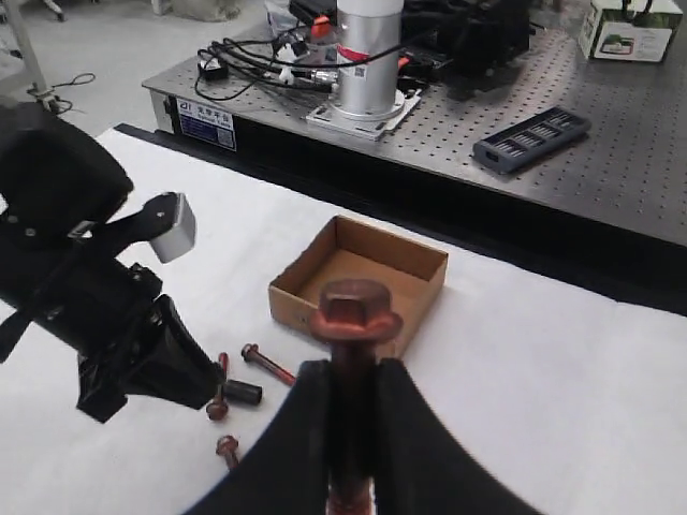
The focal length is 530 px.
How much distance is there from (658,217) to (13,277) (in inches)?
26.53

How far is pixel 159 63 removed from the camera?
9.373 feet

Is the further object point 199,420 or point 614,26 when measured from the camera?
point 614,26

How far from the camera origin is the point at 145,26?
10.663ft

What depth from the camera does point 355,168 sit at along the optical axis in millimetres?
782

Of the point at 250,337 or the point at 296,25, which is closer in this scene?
the point at 250,337

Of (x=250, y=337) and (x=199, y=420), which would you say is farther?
(x=250, y=337)

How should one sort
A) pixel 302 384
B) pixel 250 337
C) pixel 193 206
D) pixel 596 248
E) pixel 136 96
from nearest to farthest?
pixel 302 384 < pixel 250 337 < pixel 596 248 < pixel 193 206 < pixel 136 96

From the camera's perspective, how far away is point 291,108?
849 mm

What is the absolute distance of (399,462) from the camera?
0.234 feet

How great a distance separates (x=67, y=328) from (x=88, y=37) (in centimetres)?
332.4

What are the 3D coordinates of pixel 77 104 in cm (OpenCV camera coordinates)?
(-129.0, -61.6, 251.1)

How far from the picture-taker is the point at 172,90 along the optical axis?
0.905m

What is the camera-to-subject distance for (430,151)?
0.753m

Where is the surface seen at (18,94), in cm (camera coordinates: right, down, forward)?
(-160.4, -67.6, 256.3)

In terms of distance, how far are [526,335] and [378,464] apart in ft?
1.819

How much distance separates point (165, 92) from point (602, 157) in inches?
27.78

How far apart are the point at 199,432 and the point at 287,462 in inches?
18.48

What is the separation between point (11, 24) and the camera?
230.9cm

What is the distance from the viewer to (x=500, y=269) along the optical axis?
0.660 meters

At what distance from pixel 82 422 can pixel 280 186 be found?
0.415 metres

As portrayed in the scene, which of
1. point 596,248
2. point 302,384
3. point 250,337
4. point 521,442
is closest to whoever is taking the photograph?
point 302,384

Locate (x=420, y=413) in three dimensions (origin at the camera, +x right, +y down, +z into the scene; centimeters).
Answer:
(1.2, 2.9, 8.5)
